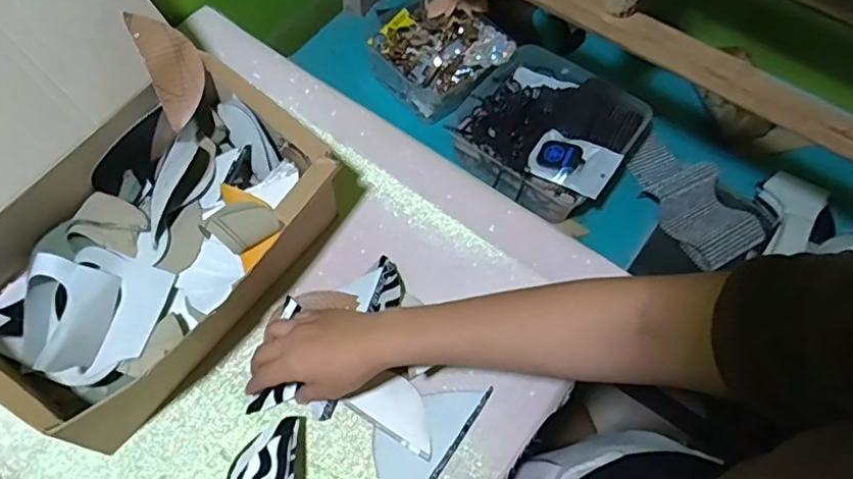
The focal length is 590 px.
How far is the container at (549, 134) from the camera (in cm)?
76.3
